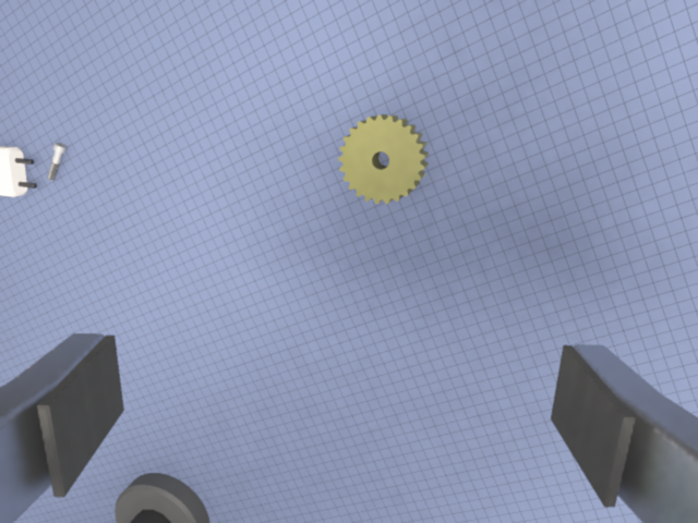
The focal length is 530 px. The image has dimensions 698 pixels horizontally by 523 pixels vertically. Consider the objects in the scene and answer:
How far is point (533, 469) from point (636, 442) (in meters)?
0.325

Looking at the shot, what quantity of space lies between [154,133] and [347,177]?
158 millimetres

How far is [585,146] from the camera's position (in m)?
0.320

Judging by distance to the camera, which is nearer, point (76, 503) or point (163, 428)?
point (163, 428)

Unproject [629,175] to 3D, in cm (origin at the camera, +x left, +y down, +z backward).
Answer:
(-16.9, -5.2, -31.8)

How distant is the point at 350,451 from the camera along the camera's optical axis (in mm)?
427

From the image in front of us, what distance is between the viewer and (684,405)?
34.7 centimetres

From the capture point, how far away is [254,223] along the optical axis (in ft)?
1.288

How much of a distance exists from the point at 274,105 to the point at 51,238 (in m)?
0.234

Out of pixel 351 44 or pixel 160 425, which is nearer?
pixel 351 44

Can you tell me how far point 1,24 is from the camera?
402mm

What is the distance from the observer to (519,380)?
37.2cm

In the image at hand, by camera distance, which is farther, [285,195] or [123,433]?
[123,433]

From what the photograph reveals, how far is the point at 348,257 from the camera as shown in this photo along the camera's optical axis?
380mm

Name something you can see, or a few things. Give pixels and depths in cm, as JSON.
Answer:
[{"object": "bolt", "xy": [56, 159], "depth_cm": 41.4}, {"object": "charger", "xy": [13, 172], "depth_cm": 42.1}, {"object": "gear", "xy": [369, 162], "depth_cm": 33.6}]

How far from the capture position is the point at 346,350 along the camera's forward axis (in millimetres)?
402

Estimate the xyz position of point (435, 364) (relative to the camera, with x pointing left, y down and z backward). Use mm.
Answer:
(-63, 75, -386)

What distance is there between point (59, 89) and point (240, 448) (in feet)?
1.064
